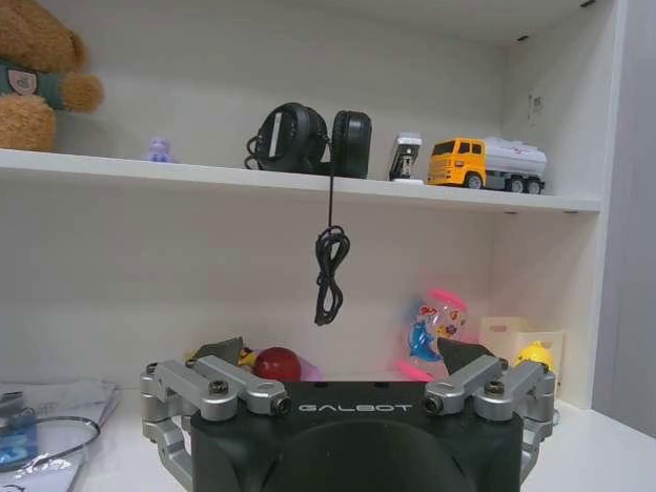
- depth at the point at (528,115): 79.9 centimeters
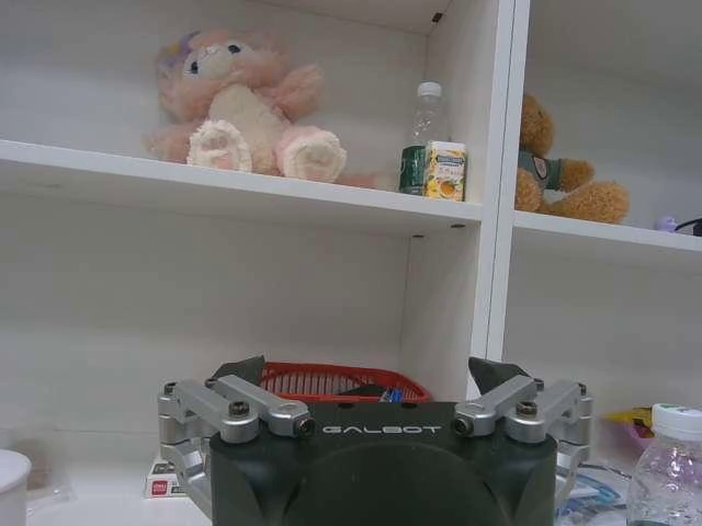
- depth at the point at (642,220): 78.8 centimeters
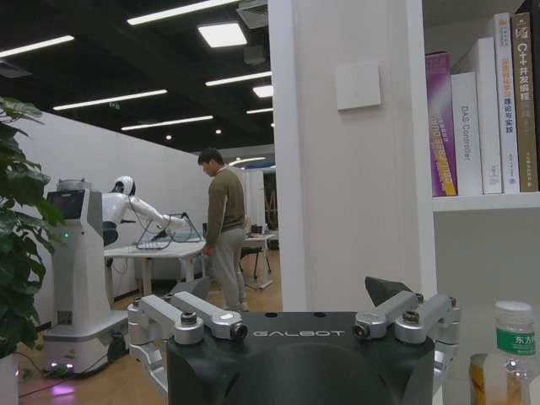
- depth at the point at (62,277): 223.0 centimeters
